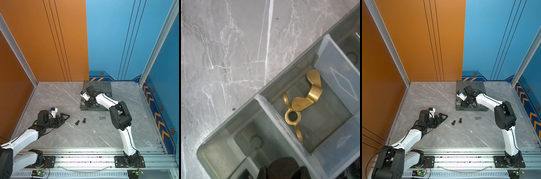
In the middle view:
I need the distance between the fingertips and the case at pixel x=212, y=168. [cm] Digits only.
6

